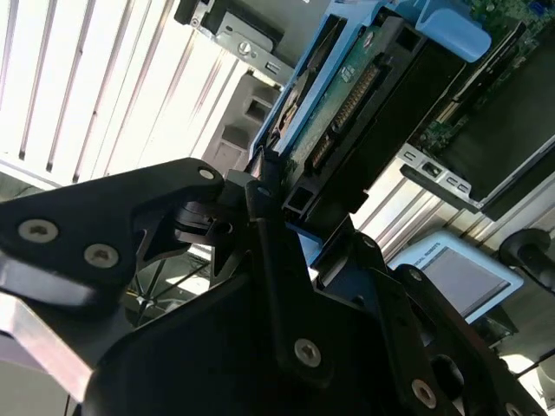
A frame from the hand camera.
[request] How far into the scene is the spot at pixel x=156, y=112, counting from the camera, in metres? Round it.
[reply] Around 0.48 metres.
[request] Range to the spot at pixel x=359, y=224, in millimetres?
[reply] Around 573 millimetres.
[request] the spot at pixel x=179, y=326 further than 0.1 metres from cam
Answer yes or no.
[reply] No.
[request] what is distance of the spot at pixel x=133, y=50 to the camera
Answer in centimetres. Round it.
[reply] Around 43 centimetres.
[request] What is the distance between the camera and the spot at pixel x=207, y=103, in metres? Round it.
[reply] Around 0.47 metres.
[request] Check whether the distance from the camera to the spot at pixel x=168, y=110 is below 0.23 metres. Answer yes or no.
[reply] No.
